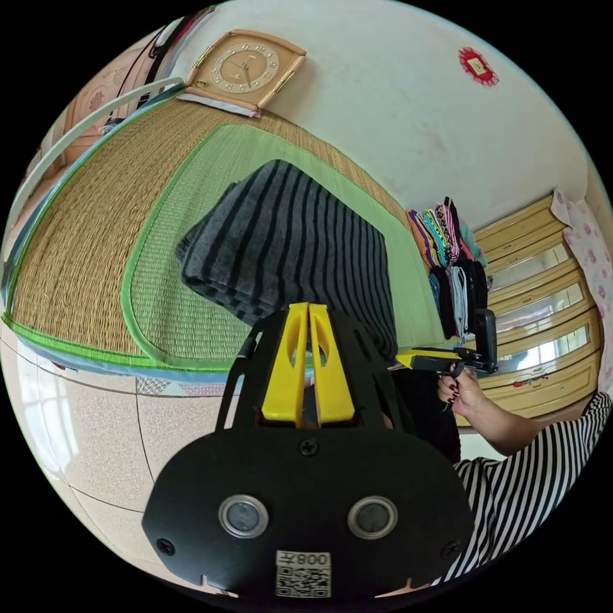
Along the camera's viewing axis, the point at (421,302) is 72 centimetres out.
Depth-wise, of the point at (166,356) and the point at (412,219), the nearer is the point at (166,356).
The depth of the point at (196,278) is 16 centimetres.
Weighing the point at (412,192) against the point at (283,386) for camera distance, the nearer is the point at (283,386).
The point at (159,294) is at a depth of 19 centimetres.
